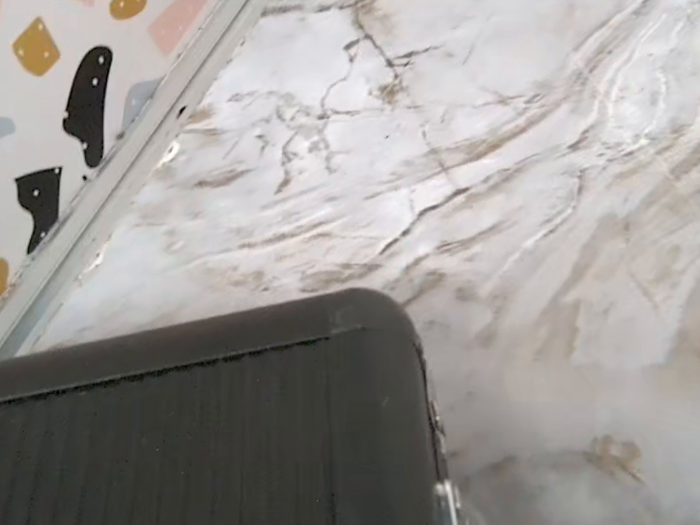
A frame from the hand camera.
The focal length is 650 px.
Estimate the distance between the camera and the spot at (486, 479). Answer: About 16.6 centimetres from the camera.
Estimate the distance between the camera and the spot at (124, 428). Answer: About 12.6 centimetres from the camera.
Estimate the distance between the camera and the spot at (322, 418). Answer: About 11.9 centimetres from the camera.
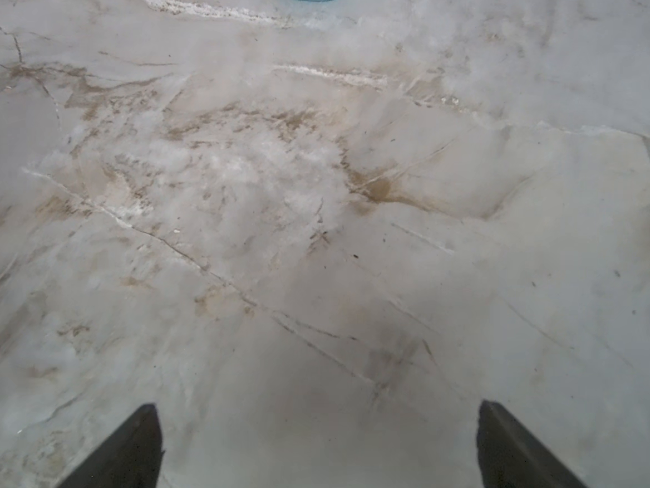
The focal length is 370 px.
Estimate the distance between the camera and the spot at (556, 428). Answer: About 14.7 centimetres from the camera.
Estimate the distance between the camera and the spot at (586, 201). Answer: About 17.1 centimetres from the camera.
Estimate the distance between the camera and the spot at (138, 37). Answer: About 24.0 centimetres from the camera.
